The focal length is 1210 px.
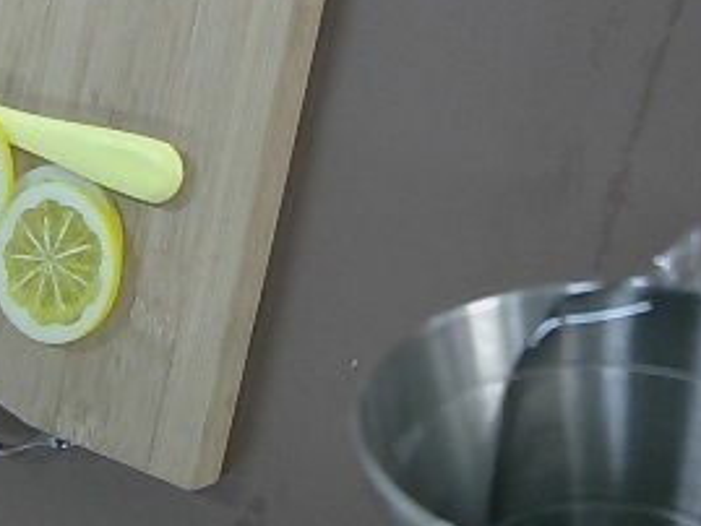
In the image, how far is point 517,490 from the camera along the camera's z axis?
0.605ft

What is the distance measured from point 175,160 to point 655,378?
279 mm

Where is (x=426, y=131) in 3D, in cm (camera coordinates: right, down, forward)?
(2.5, -4.4, 40.9)

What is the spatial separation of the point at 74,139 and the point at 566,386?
30.6 centimetres

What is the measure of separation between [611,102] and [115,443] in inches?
8.49

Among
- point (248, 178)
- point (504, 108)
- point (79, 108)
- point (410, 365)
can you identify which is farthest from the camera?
point (79, 108)

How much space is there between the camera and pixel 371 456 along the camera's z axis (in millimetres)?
166

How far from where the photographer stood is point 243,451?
450 mm

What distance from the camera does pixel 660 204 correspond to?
0.369 metres

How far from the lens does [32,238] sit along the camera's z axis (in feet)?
1.518

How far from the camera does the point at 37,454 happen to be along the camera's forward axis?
0.499 m

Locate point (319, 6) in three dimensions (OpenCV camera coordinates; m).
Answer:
(-0.011, -0.090, 0.424)

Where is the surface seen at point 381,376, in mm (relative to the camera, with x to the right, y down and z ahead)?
(5, 16, 176)

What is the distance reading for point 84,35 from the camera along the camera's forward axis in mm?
460

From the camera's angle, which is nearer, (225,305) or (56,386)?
(225,305)

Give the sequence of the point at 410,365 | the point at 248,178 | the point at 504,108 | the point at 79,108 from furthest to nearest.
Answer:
the point at 79,108
the point at 248,178
the point at 504,108
the point at 410,365

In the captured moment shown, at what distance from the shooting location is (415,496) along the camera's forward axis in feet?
0.572

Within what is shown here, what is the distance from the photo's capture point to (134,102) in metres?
0.449

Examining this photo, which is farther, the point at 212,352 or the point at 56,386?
the point at 56,386

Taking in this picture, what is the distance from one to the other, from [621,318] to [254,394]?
278 millimetres

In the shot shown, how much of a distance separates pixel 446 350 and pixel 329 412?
254 mm

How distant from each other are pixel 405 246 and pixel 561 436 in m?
0.233

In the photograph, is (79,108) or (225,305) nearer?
(225,305)
